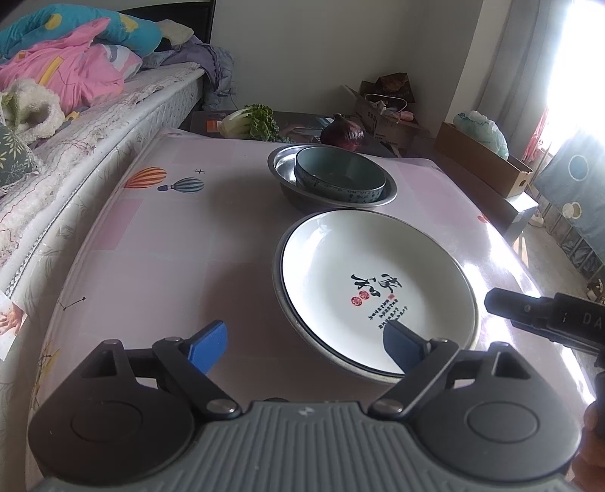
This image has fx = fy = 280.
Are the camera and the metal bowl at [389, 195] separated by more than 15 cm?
yes

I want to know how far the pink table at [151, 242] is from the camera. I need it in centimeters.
approximately 26.3 cm

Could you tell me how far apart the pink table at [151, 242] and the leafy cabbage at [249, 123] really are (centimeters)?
approximately 38.9 cm

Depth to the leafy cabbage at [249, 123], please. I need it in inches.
approximately 21.3 in

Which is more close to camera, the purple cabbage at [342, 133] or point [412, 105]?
the purple cabbage at [342, 133]

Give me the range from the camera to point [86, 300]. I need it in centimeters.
approximately 19.6 cm

